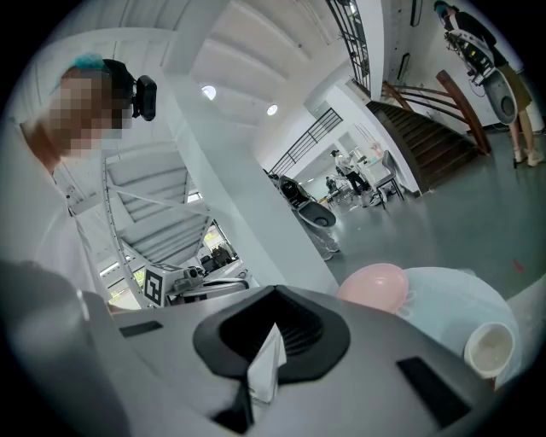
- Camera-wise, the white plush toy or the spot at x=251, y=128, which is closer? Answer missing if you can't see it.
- missing
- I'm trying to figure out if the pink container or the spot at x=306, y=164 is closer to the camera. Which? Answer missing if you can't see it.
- The pink container
